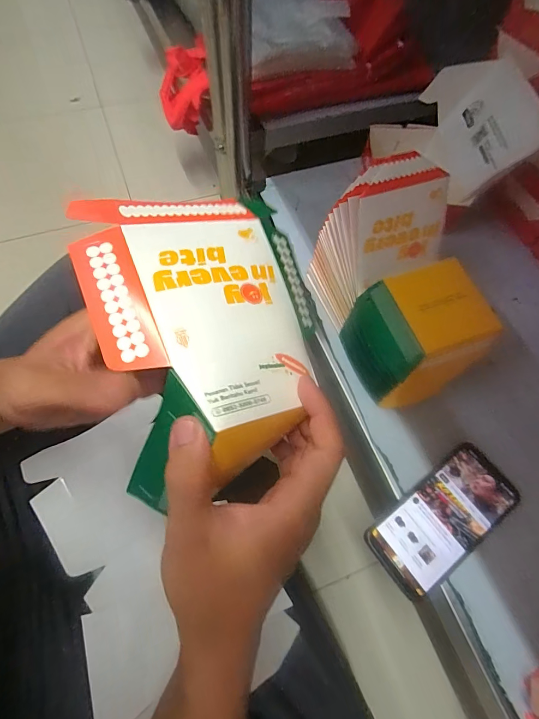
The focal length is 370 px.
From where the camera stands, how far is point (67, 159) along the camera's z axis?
1044 millimetres

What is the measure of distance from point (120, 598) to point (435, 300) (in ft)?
1.454

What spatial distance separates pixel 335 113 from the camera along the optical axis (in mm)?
714

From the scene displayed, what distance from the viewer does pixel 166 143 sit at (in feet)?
3.382

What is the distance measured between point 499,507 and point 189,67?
2.939ft

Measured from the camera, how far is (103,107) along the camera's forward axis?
101.0 cm

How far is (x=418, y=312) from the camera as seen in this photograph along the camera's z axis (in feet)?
1.198

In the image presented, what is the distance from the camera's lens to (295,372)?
25.3 centimetres

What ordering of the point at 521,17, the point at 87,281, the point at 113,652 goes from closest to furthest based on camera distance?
1. the point at 87,281
2. the point at 113,652
3. the point at 521,17

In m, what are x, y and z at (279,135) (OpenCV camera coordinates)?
(0.018, -0.424, 0.700)

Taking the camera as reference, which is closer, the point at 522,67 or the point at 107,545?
the point at 107,545

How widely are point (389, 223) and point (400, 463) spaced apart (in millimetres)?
267

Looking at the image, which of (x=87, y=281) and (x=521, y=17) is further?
(x=521, y=17)

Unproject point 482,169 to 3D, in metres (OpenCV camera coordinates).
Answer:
(0.310, -0.275, 0.538)

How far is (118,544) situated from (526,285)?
2.121 feet

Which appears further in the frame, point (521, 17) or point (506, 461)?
point (521, 17)

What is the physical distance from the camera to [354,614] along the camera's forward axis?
0.601m

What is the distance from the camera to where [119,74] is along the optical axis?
107.4cm

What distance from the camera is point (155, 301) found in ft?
0.756

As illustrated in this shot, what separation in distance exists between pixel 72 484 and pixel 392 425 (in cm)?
37.7

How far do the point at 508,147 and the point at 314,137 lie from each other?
1.179 feet

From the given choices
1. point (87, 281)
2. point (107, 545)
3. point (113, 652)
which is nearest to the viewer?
point (87, 281)

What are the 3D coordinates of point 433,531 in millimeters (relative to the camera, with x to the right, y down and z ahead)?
(175, 183, 393)
